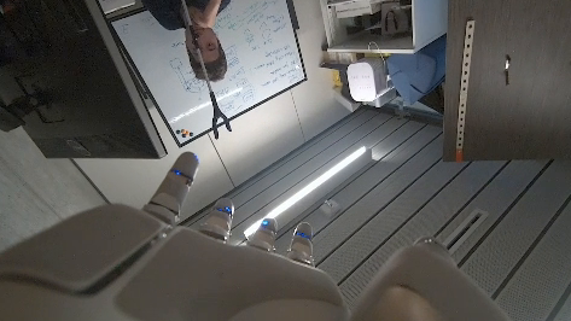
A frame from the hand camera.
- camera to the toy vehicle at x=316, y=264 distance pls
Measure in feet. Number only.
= Not in view
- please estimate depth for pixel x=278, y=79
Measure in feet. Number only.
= 6.3
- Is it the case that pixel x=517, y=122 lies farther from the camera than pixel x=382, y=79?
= No
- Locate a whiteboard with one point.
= x=234, y=33
